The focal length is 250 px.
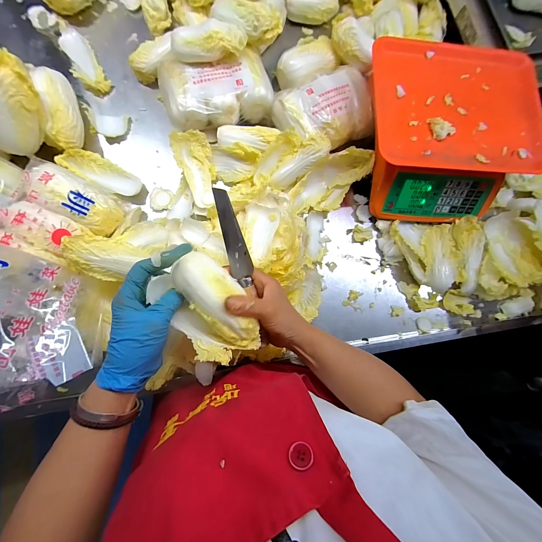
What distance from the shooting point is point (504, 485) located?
20.3 cm

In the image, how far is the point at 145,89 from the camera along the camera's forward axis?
484 millimetres

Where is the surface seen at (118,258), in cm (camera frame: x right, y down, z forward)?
(-20.5, -1.7, 33.7)

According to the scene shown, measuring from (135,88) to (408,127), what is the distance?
1.662 ft

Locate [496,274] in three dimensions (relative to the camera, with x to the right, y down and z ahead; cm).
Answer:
(41.4, 0.6, 46.0)

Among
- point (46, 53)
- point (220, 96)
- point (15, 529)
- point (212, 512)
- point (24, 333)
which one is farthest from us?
point (46, 53)

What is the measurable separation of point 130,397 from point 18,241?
0.289 m

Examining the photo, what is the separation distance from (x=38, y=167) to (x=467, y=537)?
614mm

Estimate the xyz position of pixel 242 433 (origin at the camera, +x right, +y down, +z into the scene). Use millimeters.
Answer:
(-23, 135, 209)

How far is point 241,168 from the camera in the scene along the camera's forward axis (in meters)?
0.469

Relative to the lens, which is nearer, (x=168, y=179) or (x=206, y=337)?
(x=206, y=337)

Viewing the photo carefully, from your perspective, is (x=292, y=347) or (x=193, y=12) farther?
(x=193, y=12)

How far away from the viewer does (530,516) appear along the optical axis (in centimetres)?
18.0

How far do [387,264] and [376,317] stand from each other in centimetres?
10.3

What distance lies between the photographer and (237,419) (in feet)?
0.726

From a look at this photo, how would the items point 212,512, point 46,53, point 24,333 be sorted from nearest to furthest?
1. point 212,512
2. point 24,333
3. point 46,53

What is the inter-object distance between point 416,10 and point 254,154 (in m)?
0.484

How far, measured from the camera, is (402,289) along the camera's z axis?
0.484m

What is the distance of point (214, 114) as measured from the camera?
43.4cm

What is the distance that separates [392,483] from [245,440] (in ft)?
0.377

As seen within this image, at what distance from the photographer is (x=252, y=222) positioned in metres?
0.422

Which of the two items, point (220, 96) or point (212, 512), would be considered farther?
point (220, 96)

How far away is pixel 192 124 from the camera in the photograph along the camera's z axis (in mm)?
448
